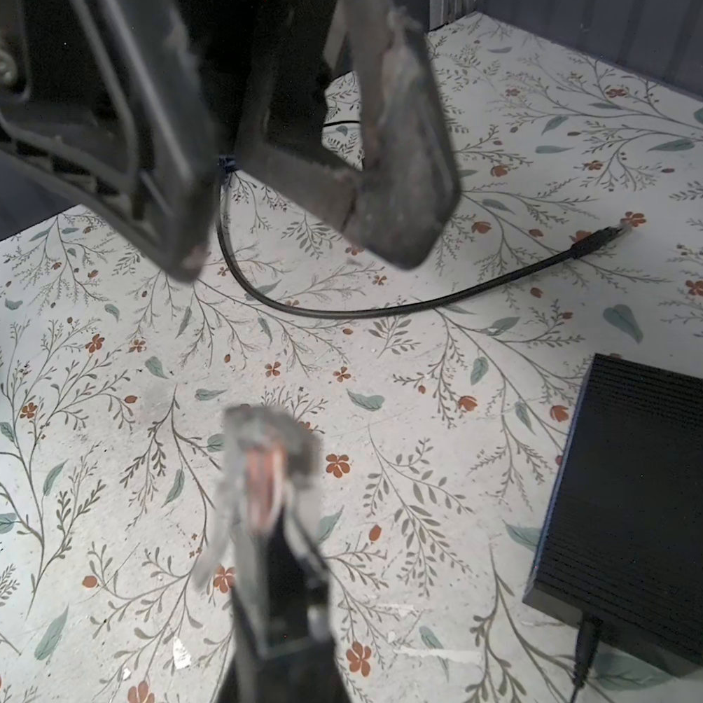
* **the flat-lying switch offset from gripper (L/R):** Right 17.4 cm
* **forward end effector travel left to the flat-lying switch:** 11.7 cm
